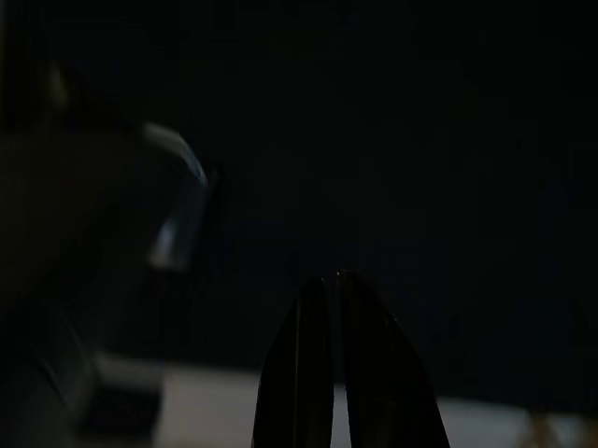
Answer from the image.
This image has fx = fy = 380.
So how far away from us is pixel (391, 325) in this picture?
79 mm.
